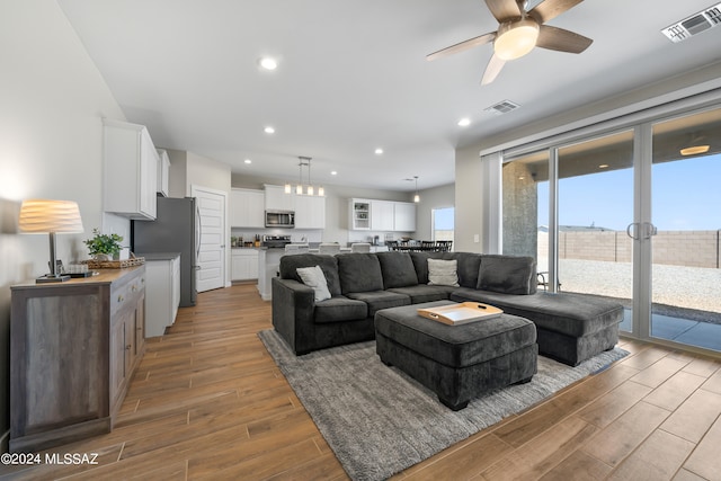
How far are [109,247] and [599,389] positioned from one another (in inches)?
158

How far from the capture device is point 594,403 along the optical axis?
6.23ft

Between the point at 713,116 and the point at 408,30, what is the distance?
3121 mm

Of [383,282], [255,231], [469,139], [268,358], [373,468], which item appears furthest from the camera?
[255,231]

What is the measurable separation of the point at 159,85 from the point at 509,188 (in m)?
4.84

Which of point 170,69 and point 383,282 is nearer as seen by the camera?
point 170,69

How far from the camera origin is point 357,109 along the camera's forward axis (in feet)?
11.9

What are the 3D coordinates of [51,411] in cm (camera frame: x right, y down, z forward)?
(-164, 91, 151)

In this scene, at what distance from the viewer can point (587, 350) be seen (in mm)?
2502

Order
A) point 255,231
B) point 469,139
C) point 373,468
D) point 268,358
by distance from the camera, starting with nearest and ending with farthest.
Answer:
point 373,468, point 268,358, point 469,139, point 255,231

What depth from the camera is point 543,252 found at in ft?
13.4

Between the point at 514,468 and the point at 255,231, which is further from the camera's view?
the point at 255,231

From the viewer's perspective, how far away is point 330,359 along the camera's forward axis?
2582mm

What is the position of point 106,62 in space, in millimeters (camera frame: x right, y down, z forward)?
(-2361, -1654, 2646)

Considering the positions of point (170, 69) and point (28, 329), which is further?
point (170, 69)

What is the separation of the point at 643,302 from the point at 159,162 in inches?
260

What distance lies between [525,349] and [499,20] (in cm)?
226

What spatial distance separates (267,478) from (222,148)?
5198 millimetres

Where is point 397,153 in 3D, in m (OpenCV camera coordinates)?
(0.70, -1.67, 5.48)

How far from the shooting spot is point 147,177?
3402mm

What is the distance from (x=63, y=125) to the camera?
84.7 inches

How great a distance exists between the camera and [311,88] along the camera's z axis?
3100 mm

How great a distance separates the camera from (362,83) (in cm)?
301
